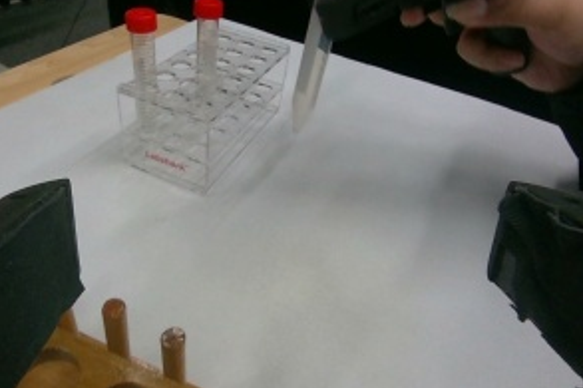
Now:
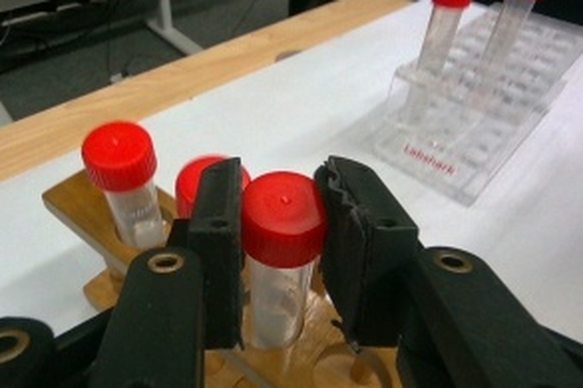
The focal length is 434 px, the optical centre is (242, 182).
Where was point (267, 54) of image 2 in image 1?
[45, 81]
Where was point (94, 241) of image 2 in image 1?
out of view
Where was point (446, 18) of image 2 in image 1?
[143, 42]
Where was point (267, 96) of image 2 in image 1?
[31, 121]
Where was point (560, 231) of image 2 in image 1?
[273, 204]
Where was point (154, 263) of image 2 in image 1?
on the gripper
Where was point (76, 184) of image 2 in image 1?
out of view
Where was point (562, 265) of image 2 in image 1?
[270, 230]
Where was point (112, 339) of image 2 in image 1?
on the gripper
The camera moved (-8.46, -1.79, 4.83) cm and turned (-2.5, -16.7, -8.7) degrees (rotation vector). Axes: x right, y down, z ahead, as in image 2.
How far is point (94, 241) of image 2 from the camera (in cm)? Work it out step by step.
Match in image 1: out of view, so can't triangulate
Estimated depth ≈ 16.3 cm
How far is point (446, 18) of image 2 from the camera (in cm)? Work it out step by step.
Match in image 1: (143, 42)
Lens distortion: small
Corrected for the turn = (143, 42) rotated by (2.5, 16.7, 8.7) degrees = (294, 19)
Disparity in x = 294 - 446 = -152 px
Pixels from centre = 294 - 242 = 52 px
Depth = (focal length × move right - pixels from centre × move ahead) / disparity = (434 × (-8.46) - 52 × 4.83) / (-152) = (-3671.64 - 251.16) / (-152) = -3922.8 / (-152) = 25.8 cm
